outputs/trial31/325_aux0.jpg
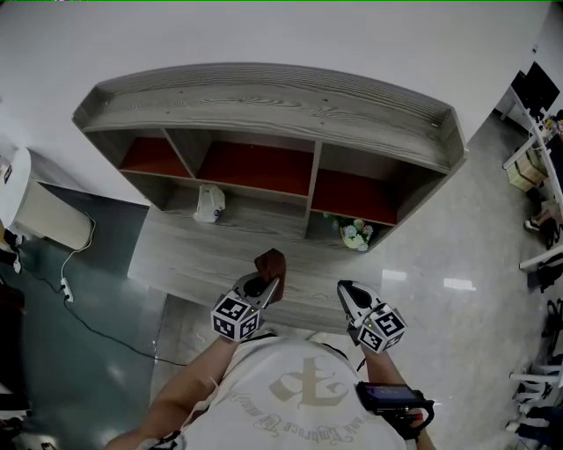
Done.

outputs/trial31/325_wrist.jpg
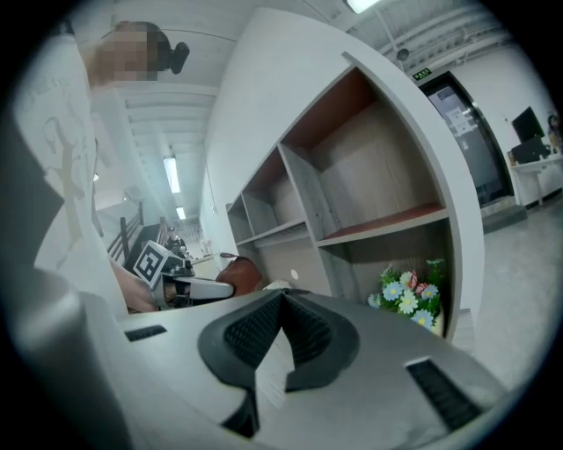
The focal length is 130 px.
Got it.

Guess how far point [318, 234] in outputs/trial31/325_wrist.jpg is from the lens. 313 millimetres
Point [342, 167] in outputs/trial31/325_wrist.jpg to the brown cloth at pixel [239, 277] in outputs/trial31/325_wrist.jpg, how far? 375 millimetres
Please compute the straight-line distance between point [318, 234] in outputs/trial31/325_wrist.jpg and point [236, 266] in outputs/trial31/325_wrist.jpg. 197 millimetres
